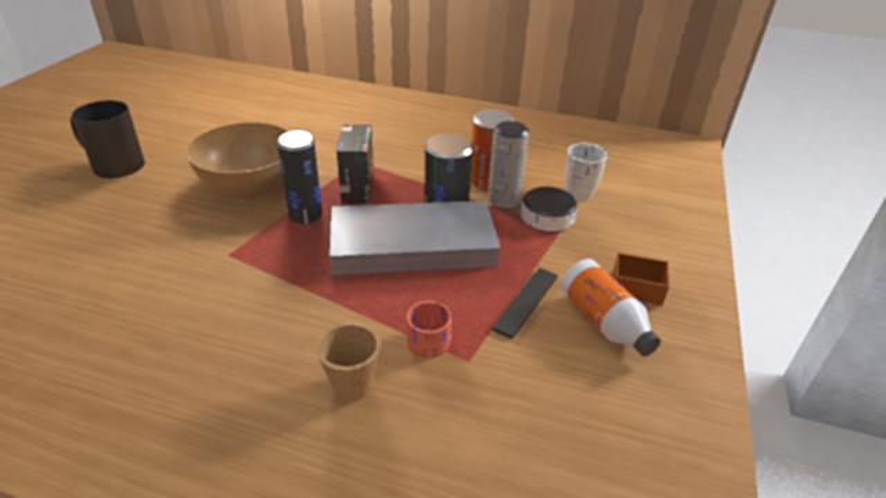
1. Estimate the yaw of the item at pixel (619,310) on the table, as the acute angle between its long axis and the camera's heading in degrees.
28
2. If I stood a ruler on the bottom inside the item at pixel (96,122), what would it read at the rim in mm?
96
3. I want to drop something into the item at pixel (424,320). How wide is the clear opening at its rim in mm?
48
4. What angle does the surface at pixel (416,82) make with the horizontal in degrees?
89
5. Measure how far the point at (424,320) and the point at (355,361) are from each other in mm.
107
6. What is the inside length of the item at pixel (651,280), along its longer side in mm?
64
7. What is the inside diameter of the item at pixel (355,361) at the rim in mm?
59
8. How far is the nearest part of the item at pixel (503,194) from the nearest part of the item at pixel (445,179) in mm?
31
